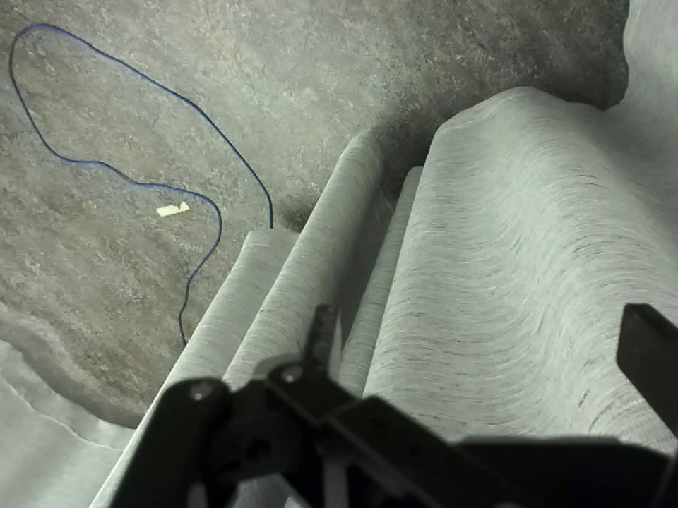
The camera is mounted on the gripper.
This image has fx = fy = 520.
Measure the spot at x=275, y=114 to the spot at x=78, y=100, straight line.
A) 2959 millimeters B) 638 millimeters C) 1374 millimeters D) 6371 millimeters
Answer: B) 638 millimeters
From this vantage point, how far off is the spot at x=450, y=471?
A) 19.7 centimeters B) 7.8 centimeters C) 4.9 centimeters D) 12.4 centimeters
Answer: B) 7.8 centimeters
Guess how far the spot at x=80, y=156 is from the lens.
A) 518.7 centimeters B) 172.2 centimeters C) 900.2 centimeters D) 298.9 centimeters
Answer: B) 172.2 centimeters
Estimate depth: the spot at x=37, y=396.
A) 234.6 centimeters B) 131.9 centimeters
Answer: A) 234.6 centimeters
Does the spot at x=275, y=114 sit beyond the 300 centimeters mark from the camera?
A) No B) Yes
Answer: A) No
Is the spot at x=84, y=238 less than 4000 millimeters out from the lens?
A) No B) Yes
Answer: B) Yes
